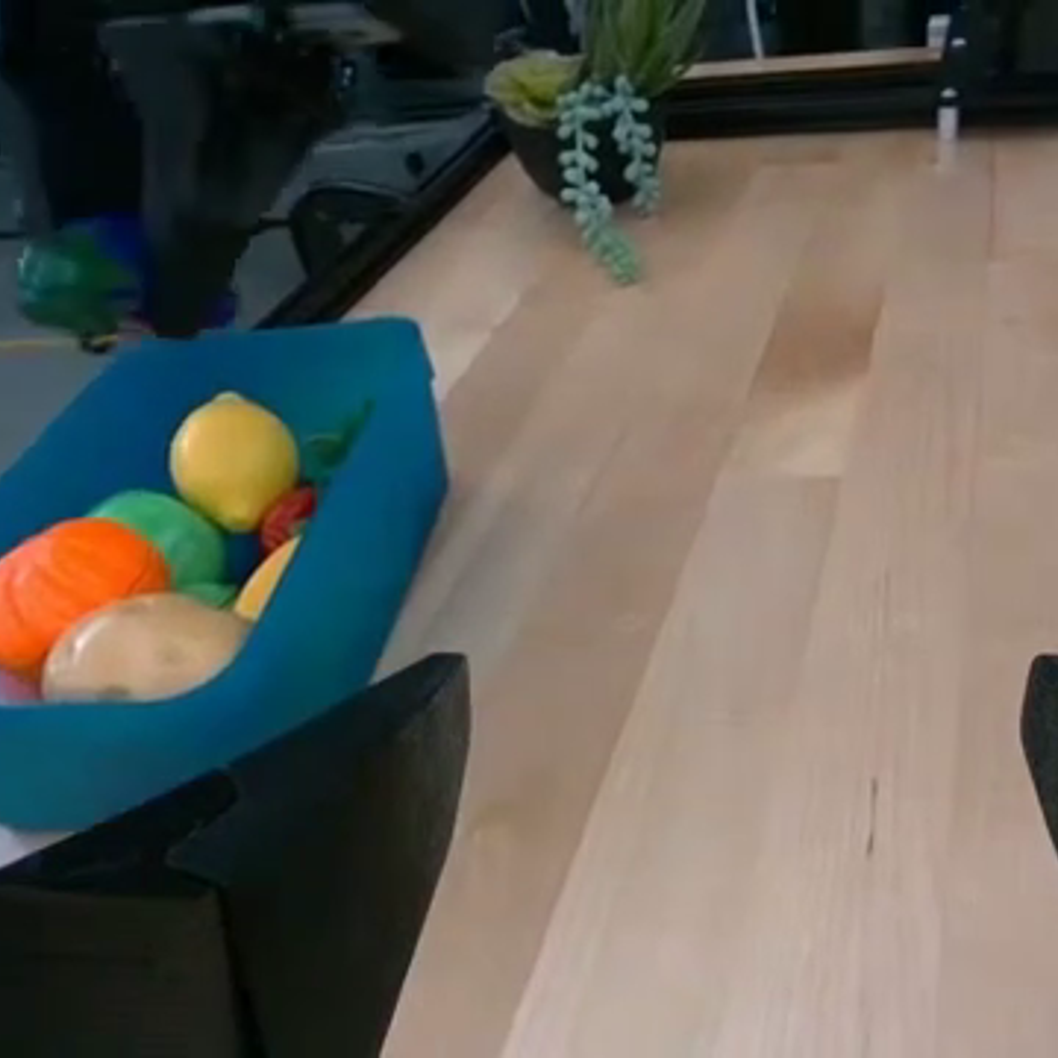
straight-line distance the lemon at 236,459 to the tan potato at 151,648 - 11 centimetres.
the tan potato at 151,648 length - 5 centimetres.
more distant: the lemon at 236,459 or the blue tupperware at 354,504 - The lemon.
